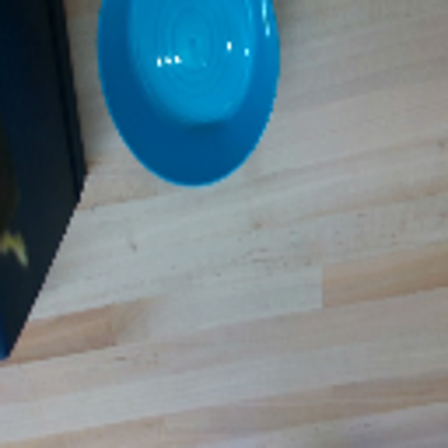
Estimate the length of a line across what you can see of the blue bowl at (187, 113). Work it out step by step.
Real span: about 12.1 cm
Edge pixels: (106, 92), (274, 92)
Apparent span = 274 - 106 = 168 px
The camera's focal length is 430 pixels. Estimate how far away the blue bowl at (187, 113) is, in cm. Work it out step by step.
Distance from the camera = focal length * real span / apparent span = 430 * 12.1 / 168 = 31.0 cm
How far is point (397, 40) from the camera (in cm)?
32.3
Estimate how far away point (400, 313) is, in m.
0.396
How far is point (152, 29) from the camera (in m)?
0.322
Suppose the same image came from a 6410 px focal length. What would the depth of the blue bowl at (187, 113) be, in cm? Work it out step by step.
Distance from the camera = focal length * real span / apparent span = 6410 * 12.1 / 168 = 461.7 cm
